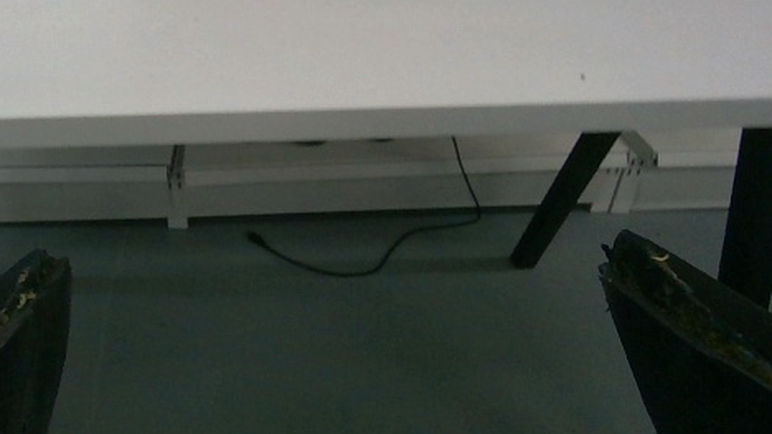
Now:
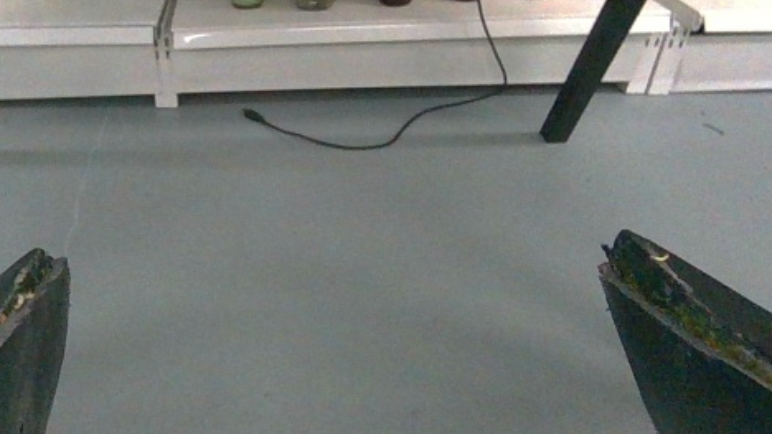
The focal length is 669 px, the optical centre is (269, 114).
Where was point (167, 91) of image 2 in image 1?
[179, 215]
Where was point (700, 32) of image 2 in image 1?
[654, 165]
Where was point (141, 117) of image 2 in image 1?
[155, 241]
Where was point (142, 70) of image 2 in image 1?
[157, 196]
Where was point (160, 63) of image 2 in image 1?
[173, 191]
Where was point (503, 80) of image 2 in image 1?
[476, 204]
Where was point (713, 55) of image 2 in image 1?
[667, 180]
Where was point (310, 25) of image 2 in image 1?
[306, 164]
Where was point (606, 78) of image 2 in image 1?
[572, 200]
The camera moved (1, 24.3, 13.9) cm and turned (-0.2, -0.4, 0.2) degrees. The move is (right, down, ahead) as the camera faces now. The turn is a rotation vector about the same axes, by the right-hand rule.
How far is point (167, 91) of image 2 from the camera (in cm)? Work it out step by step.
Match in image 1: (179, 215)
Lens distortion: small
Corrected for the turn = (179, 215) rotated by (0.2, 0.4, -0.2) degrees = (184, 213)
Shift in y = 213 - 91 = 122 px
Pixels from centre = 213 - 114 = 99 px
Depth = (focal length · move down - pixels from centre · move ahead) / shift = (669 · 24.3 - 99 · 13.9) / 122 = (16256.7 - 1376.1) / 122 = 14880.6 / 122 = 122.0 cm
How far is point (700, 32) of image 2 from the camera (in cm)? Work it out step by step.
Match in image 1: (654, 165)
Lens distortion: small
Corrected for the turn = (654, 165) rotated by (0.2, 0.4, -0.2) degrees = (660, 161)
Shift in y = 161 - 32 = 129 px
Pixels from centre = 161 - 114 = 47 px
Depth = (focal length · move down - pixels from centre · move ahead) / shift = (669 · 24.3 - 47 · 13.9) / 129 = (16256.7 - 653.3) / 129 = 15603.4 / 129 = 121.0 cm
